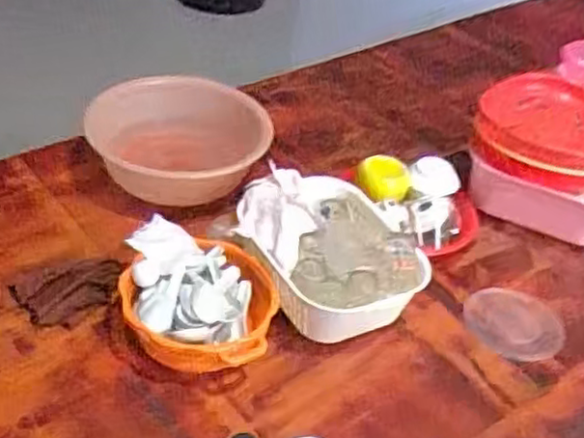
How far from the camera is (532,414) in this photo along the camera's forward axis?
95.3cm

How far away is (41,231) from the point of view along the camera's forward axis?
112.2 centimetres

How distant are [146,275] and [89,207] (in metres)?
0.27

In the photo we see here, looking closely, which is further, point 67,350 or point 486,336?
point 486,336

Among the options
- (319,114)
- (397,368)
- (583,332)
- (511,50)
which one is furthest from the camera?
(511,50)

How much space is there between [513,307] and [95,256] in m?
0.67

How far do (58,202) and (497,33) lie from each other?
1492 millimetres

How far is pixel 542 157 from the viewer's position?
4.172 ft

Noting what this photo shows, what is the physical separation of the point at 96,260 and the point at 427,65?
3.427 ft

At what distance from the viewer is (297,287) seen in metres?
1.02

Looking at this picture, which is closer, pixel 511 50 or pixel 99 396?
pixel 99 396

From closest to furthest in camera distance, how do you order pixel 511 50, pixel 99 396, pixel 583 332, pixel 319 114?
1. pixel 99 396
2. pixel 583 332
3. pixel 319 114
4. pixel 511 50

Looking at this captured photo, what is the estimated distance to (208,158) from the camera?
1.35 metres

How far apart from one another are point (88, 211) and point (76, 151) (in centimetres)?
13.4

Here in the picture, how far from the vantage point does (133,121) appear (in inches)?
53.68

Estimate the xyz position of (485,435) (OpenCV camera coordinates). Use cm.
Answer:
(25.0, 28.4, 91.5)

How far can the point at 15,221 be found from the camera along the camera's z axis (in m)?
1.14

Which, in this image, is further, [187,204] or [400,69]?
[400,69]

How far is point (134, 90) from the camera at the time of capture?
1308mm

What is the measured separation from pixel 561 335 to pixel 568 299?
0.09 metres

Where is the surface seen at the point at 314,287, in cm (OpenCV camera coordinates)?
(3.1, 10.1, 101.3)

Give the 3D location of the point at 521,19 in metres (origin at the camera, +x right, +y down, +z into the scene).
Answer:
(0.645, -0.562, 2.170)

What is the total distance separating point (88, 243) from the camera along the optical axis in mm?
1102
